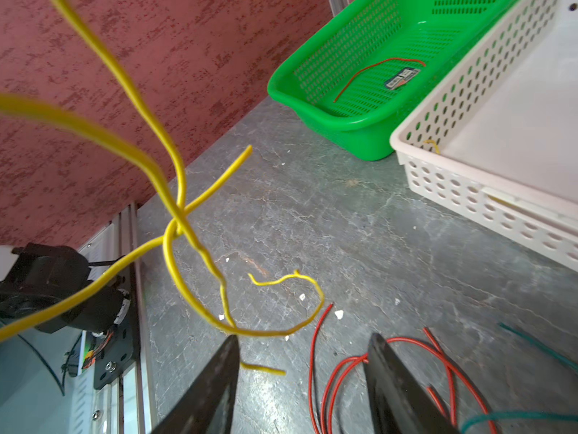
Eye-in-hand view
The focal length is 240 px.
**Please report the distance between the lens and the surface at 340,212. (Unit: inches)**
12.8 in

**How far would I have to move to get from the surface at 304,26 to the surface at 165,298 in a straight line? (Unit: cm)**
68.0 cm

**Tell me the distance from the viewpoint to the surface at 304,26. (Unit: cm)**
63.5 cm

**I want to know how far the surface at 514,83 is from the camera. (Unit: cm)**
29.6 cm

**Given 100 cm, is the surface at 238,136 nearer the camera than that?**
yes

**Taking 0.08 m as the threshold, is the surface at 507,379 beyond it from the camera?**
yes

